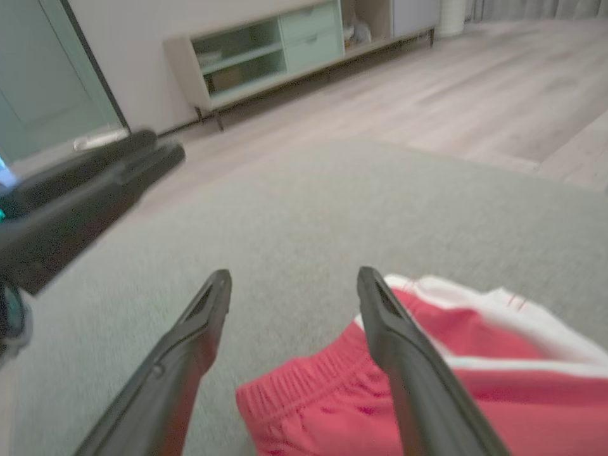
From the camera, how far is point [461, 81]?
177.4 cm or so.
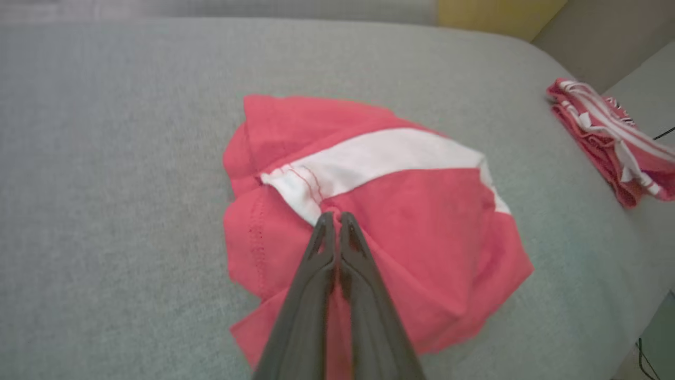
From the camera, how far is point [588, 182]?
29.4 cm or so.
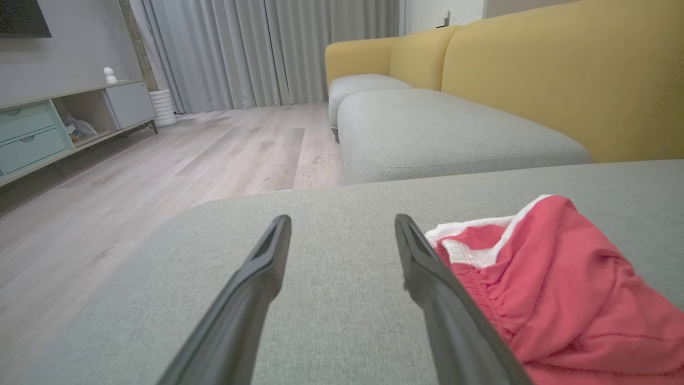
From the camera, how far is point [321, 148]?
176.6 cm or so.
